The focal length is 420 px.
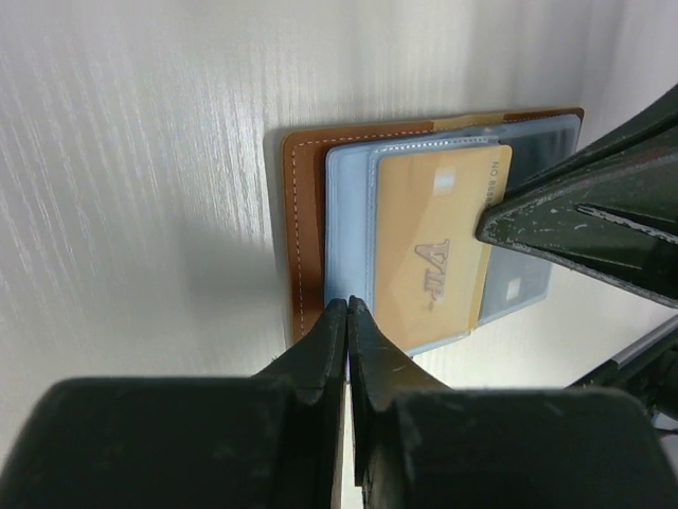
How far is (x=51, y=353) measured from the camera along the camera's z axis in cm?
11.1

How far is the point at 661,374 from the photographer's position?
1.194 ft

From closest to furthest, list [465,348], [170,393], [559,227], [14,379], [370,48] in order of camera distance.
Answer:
[170,393], [14,379], [370,48], [559,227], [465,348]

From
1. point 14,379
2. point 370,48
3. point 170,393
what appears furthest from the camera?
point 370,48

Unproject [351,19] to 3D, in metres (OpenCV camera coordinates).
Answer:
(0.002, -0.073, 0.127)

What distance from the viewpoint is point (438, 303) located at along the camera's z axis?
173 mm

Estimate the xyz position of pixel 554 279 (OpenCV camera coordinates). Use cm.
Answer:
(12.4, 1.4, 24.4)

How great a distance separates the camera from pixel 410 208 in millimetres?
149

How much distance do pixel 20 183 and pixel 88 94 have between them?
0.086ft

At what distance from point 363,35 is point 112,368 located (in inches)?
5.02

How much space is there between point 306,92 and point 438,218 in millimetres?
66

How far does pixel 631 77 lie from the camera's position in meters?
0.22

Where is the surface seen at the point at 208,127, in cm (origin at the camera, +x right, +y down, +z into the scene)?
(-3.8, -3.5, 11.4)

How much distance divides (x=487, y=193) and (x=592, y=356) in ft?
0.73

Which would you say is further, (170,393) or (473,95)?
(473,95)

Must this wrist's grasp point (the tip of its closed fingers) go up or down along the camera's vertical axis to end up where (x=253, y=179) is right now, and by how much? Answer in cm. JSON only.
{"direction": "up", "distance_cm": 4.2}

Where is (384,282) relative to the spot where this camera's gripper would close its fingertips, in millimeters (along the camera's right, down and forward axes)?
(14, -9, 7)

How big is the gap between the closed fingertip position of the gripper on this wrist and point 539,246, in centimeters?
8.0

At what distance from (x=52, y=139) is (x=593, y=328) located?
0.33m

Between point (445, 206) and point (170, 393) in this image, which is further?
point (445, 206)

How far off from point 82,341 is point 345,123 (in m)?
0.10

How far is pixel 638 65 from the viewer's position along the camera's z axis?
22.1cm

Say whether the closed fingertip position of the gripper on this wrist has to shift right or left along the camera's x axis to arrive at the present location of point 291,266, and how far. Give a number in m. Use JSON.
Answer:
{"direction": "left", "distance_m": 0.019}

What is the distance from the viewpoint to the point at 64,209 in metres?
0.10

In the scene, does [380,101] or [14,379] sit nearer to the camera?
[14,379]

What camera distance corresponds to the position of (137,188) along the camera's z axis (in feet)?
0.36

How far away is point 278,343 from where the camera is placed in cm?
15.0
